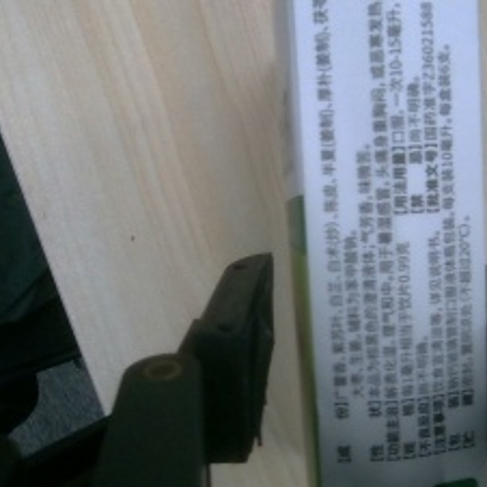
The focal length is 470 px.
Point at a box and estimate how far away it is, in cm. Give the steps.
Location: (388, 195)
Opposite edges: (306, 261), (485, 255)
Apparent size = sqrt((485 - 306)^2 + (261 - 255)^2) = 179 px
Actual size ≈ 2.8 cm
Distance from the camera = focal length * actual size / apparent size = 470 * 2.8 / 179 = 7.4 cm
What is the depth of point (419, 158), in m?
0.070
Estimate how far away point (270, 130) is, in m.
0.159
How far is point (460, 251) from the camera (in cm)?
7.2
